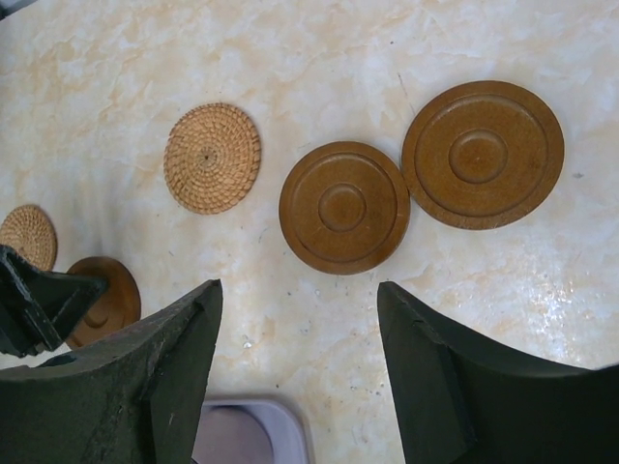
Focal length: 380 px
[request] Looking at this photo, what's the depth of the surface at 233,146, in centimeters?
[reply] 35.1 centimeters
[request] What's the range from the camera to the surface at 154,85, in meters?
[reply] 0.391 meters
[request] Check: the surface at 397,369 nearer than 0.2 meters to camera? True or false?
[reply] true
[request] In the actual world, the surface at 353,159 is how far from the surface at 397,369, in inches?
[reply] 8.5 inches
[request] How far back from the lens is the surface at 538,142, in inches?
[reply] 10.4 inches
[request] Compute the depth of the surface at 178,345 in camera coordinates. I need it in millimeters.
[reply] 97 millimeters
